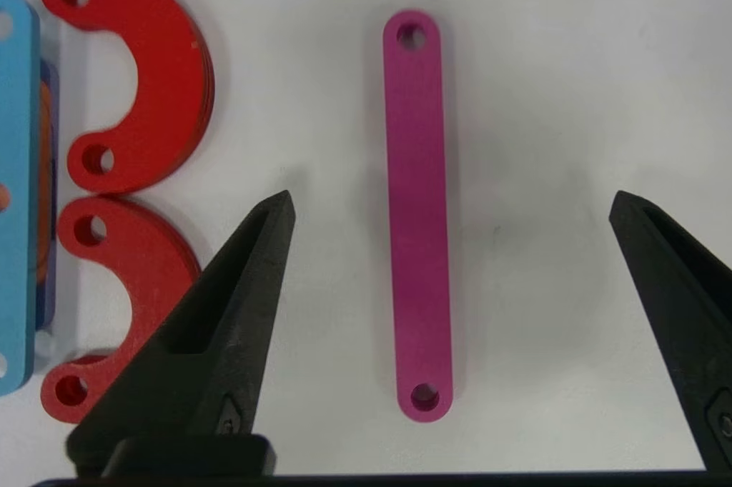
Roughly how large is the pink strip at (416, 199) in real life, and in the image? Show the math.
Physical size ≈ 12.9 cm
Opposite edges: (410, 11), (425, 421)
Size in pixels = √((425 - 410)² + (421 - 11)²) = 410 px
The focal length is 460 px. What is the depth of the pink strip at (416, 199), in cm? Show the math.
Distance = focal length · physical size / size in pixels = 460 · 12.9 / 410 = 14.5 cm
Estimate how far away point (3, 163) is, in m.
0.136
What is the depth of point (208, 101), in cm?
14.5
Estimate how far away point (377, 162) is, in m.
0.152
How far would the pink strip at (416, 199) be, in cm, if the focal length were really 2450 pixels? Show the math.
Distance = focal length · physical size / size in pixels = 2450 · 12.9 / 410 = 77.1 cm
